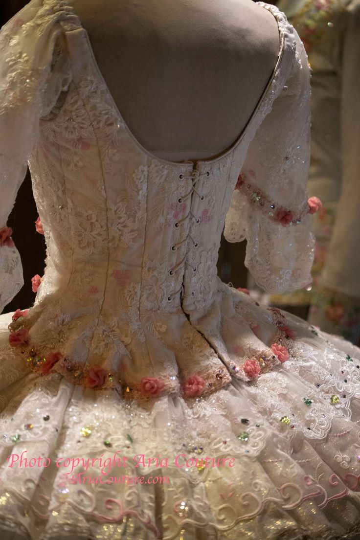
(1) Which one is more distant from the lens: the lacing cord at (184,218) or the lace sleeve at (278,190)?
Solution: lace sleeve
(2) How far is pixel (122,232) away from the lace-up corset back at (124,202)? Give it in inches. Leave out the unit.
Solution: 1.4
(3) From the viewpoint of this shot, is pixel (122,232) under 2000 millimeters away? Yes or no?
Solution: yes
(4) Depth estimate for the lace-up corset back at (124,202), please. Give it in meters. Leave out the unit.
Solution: 1.005
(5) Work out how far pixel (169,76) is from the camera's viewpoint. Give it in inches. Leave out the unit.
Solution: 38.1
